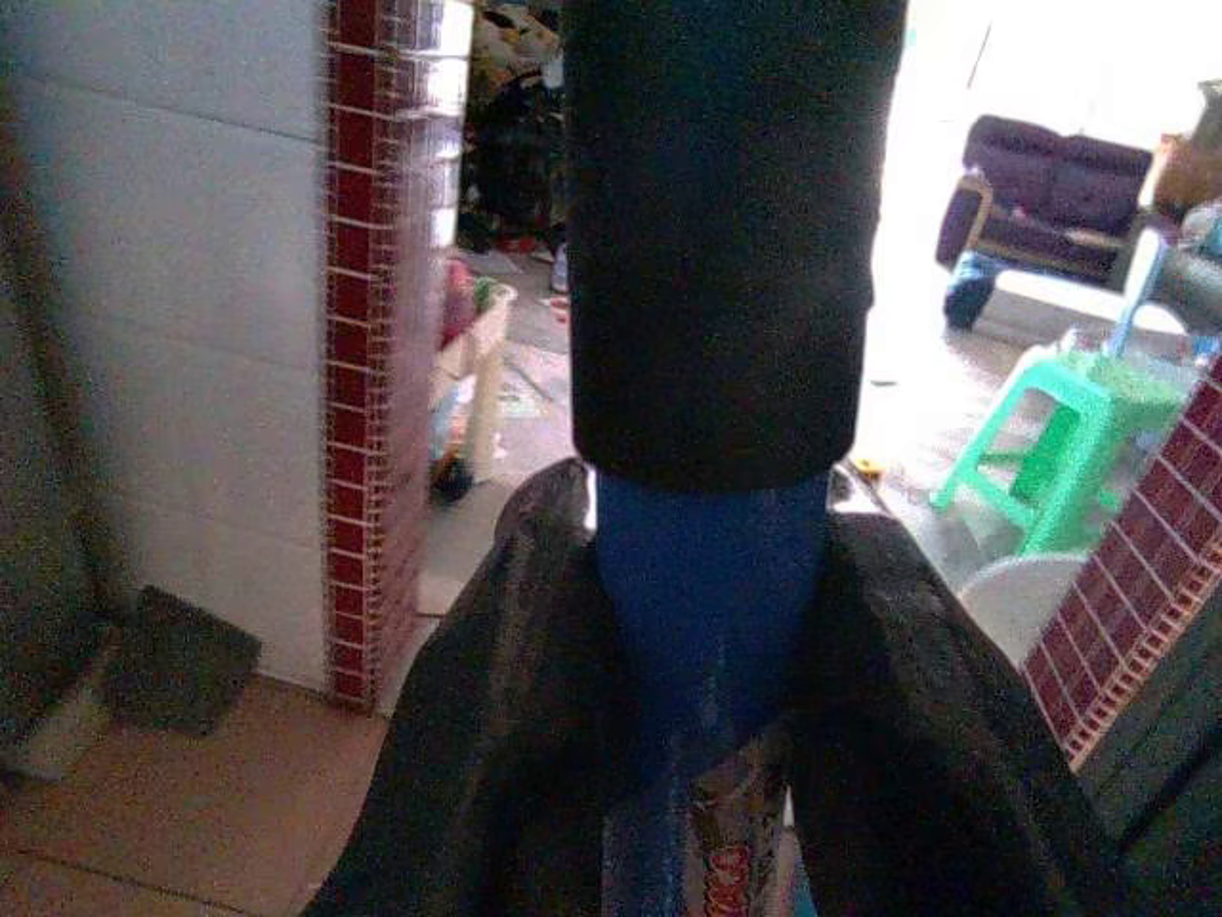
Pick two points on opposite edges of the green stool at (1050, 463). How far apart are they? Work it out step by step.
Physical size ≈ 34.5 cm
Endpoints: (1014, 522), (1116, 359)
Size in the image = √((1116 - 1014)² + (522 - 359)²) = 192 px
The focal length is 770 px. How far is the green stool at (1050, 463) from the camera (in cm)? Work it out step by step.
Depth = focal length × physical size / size in the image = 770 × 34.5 / 192 = 138.4 cm
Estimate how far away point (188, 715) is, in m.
0.886
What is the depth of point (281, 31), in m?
0.604
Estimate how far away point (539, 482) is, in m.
0.086
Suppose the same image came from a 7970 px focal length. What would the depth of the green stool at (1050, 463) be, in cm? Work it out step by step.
Depth = focal length × physical size / size in the image = 7970 × 34.5 / 192 = 1432.1 cm
